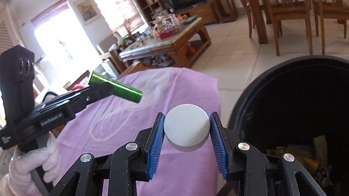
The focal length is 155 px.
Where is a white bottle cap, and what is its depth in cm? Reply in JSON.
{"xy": [186, 129], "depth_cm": 11.0}
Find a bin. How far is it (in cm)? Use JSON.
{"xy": [254, 93], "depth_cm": 23.8}
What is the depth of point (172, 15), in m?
2.05
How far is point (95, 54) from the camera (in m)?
3.19
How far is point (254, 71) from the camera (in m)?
1.40
